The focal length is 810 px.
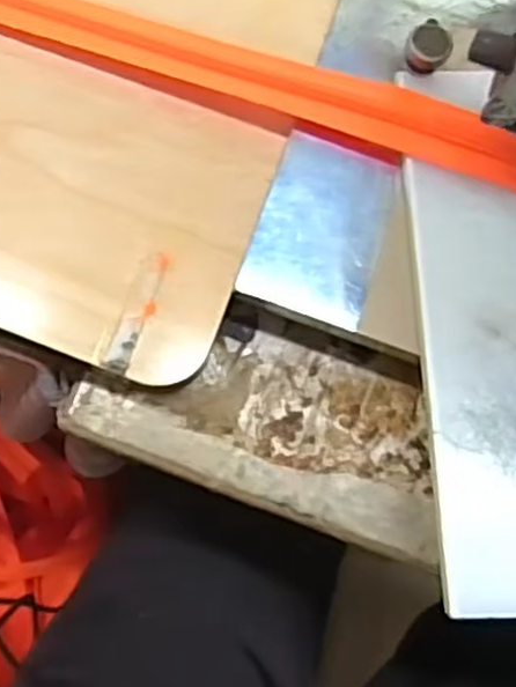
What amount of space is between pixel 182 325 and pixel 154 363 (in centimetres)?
2.1

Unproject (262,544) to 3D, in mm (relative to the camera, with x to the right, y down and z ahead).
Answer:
(1, 106, 445)

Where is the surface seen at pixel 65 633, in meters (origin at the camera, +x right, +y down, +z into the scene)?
(-0.121, 0.180, 0.510)

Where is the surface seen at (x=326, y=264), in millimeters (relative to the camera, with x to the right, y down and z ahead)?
(29, -36, 358)

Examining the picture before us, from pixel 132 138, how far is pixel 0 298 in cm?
9.7

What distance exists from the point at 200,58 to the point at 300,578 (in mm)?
299

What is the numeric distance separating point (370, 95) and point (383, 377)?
0.131 meters

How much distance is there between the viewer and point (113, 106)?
0.370m

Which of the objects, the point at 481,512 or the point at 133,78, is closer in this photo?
the point at 481,512

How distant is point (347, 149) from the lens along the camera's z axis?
371 mm

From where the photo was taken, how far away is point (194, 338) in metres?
0.350

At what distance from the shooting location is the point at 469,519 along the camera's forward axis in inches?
12.86

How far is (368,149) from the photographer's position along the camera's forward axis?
37.1 centimetres

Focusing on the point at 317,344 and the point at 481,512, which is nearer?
the point at 481,512

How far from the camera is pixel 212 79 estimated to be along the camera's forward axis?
0.377m

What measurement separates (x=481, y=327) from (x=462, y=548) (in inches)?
3.49

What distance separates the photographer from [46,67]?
0.370m

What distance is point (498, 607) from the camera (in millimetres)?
321

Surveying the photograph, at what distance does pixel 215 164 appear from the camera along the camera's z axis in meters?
0.368

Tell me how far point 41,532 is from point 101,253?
566 millimetres

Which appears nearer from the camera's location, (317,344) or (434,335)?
(434,335)
